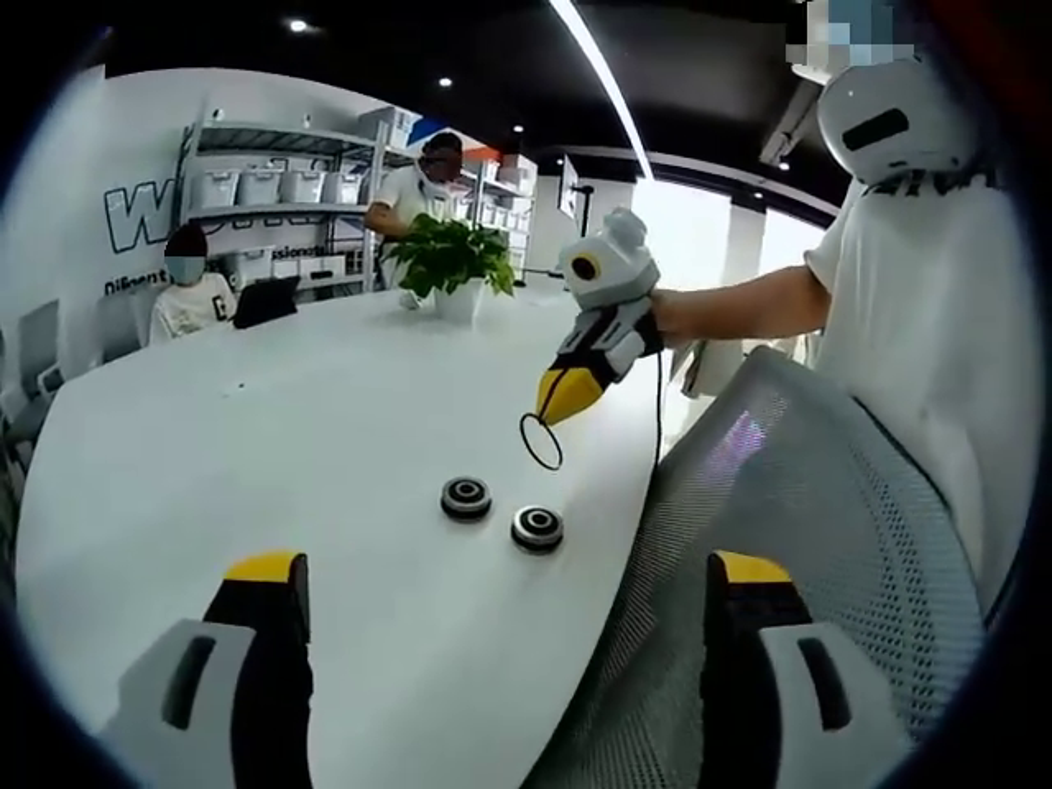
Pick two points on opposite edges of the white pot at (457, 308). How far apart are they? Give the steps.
Actual size ≈ 12.5 cm
Edges: (436, 303), (479, 303)
Size in pixels = 479 - 436 = 43 px
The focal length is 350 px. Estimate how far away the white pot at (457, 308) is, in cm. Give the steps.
Depth = focal length * actual size / size in pixels = 350 * 12.5 / 43 = 101.7 cm
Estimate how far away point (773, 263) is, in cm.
413.1
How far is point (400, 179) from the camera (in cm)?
134.9
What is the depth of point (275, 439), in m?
0.33
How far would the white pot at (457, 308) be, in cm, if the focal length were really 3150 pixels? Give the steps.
Depth = focal length * actual size / size in pixels = 3150 * 12.5 / 43 = 915.7 cm
